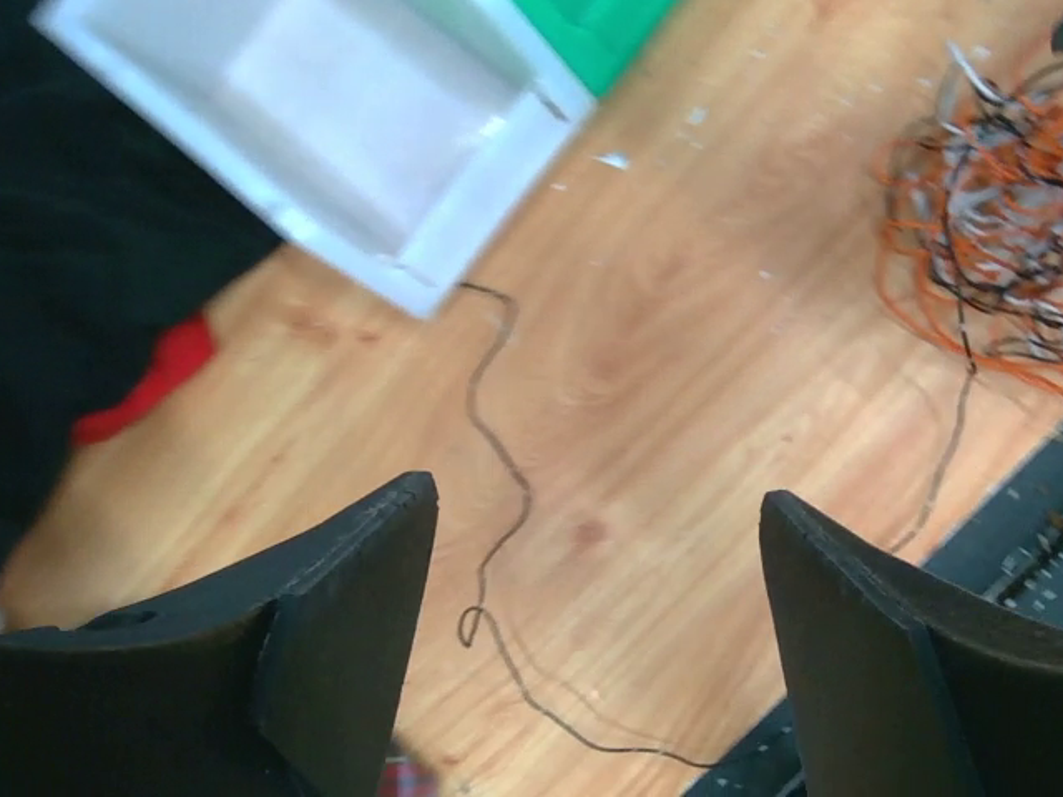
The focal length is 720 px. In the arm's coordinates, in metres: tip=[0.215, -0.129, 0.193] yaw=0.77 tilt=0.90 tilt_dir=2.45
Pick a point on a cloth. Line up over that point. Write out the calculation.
Cloth: pixel (65, 236)
Spot straight below the gripper: (653, 455)
Error right in the image ≈ -0.269 m
Error up in the image ≈ 0.096 m
Image right, in the arm's axes = (cos(yaw), sin(yaw)) = (cos(0.77), sin(0.77)) = (0.718, 0.696)
Image up, in the arm's axes = (-sin(yaw), cos(yaw)) = (-0.696, 0.718)
Move = error right * image right + error up * image up = -0.269 * (0.718, 0.696) + 0.096 * (-0.696, 0.718) = (-0.260, -0.118) m
New position = tip + move = (0.215, -0.129) + (-0.260, -0.118) = (-0.045, -0.247) m
Length of the move = sqrt((-0.260)^2 + (-0.118)^2) = 0.286 m
Lined up already (within 0.02 m)? 0.286 >= 0.02, so no
